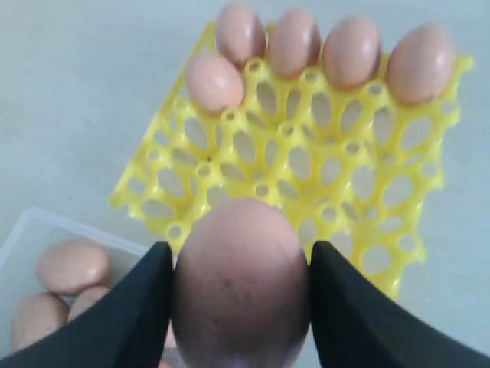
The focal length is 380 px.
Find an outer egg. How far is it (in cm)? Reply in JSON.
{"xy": [240, 31], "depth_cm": 31.5}
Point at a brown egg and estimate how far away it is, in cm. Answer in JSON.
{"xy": [295, 45], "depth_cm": 29.5}
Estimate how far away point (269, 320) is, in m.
0.095
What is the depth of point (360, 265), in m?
0.252
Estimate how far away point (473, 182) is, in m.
0.283
